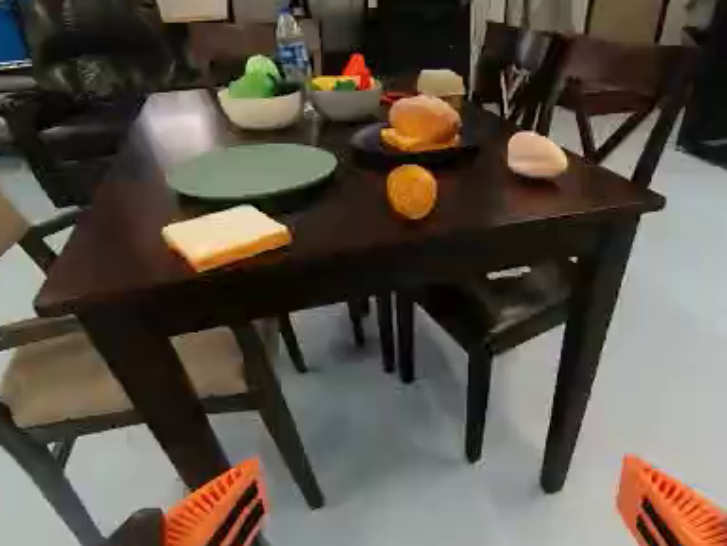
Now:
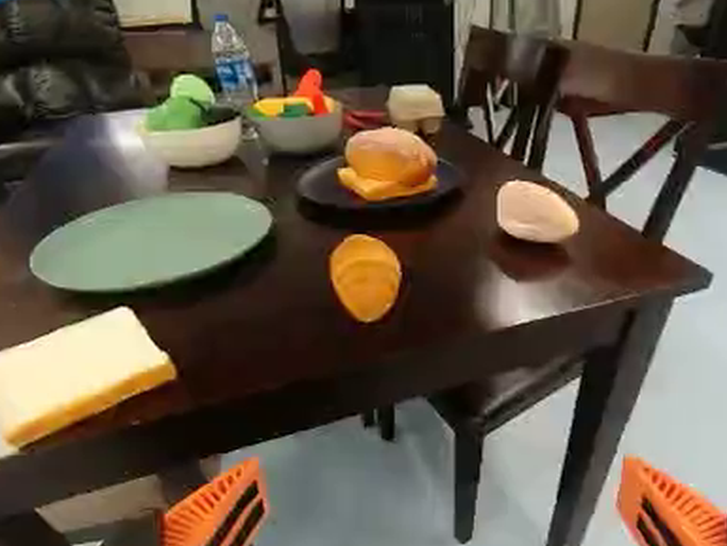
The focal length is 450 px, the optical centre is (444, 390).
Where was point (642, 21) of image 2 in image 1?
[652, 22]
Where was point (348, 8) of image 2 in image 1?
[371, 8]
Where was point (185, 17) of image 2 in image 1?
[221, 15]
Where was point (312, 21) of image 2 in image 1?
[337, 20]
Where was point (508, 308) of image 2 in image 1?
[514, 216]
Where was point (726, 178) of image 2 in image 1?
[724, 171]
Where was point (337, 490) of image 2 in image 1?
[364, 420]
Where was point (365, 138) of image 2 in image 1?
[405, 103]
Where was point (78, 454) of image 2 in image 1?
[232, 283]
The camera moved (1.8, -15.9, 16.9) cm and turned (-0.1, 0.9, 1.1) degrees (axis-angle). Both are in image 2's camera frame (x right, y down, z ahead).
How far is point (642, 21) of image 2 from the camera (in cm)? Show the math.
Same point in image 1: (652, 22)
Lens distortion: too large to triangulate
Estimated depth ≈ 438.6 cm
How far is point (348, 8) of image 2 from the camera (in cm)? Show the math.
Same point in image 1: (371, 8)
Lens distortion: too large to triangulate
Estimated depth ≈ 295.8 cm
